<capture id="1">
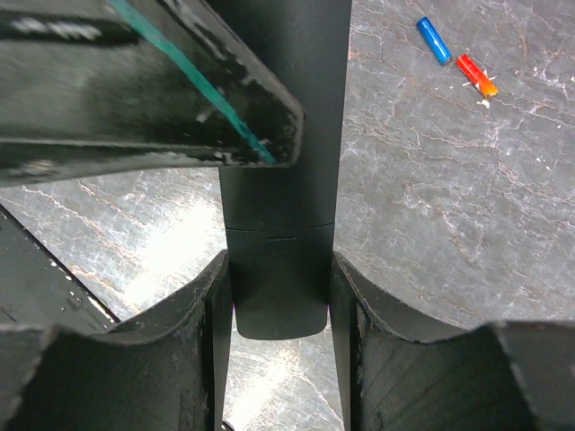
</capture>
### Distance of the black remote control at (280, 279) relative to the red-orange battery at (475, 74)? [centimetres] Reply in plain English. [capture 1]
A straight line from the red-orange battery at (475, 74) to the black remote control at (280, 279) would be 26.8 cm long.

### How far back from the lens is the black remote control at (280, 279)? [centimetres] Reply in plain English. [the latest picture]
Seen from the camera, the black remote control at (280, 279) lies at a depth of 12.9 cm.

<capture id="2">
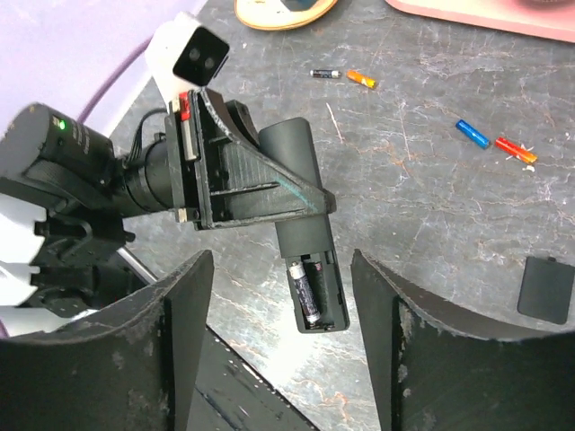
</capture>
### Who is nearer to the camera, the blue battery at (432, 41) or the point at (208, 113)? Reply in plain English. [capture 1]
Looking at the blue battery at (432, 41) and the point at (208, 113), the camera sits closer to the point at (208, 113).

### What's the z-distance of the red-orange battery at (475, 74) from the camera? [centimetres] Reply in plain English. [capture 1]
The camera's distance to the red-orange battery at (475, 74) comes out to 29.1 cm.

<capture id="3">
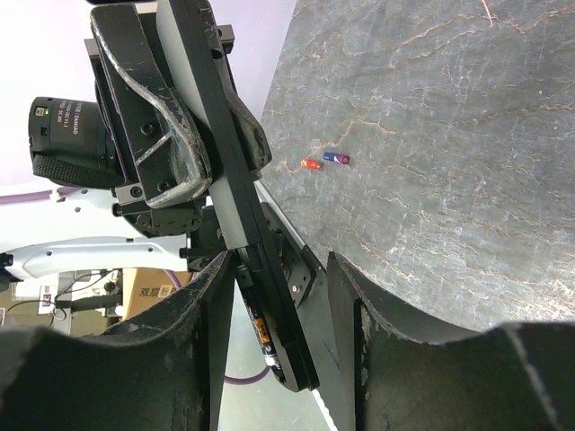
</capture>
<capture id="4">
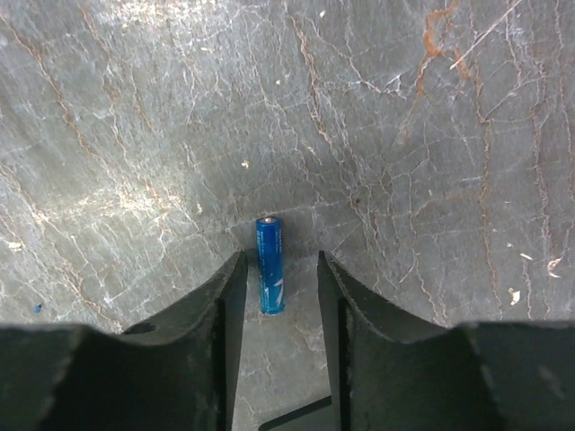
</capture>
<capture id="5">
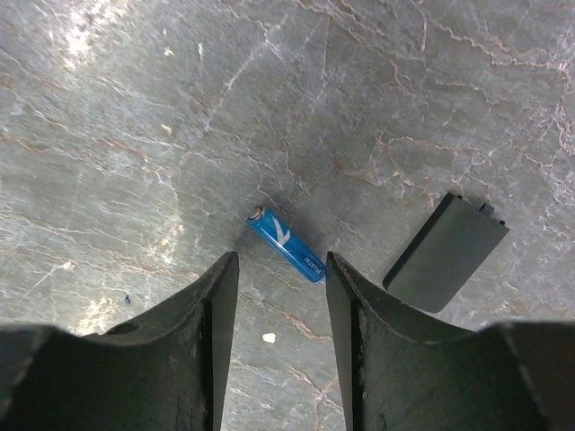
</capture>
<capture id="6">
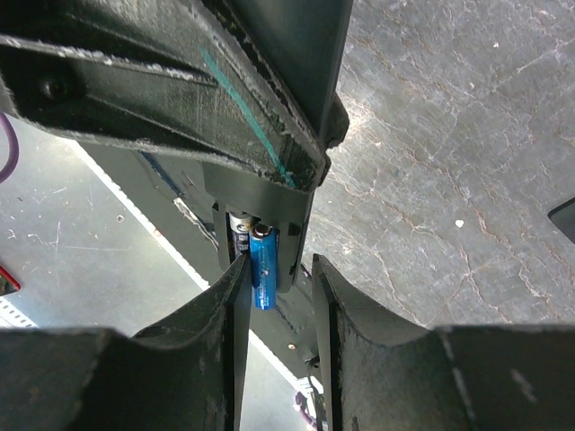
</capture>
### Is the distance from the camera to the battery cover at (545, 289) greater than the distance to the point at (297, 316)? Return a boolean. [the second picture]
True

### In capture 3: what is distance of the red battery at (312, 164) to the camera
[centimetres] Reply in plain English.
The z-distance from the camera to the red battery at (312, 164) is 48.2 cm.

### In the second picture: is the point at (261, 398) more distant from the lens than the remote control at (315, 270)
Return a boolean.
True

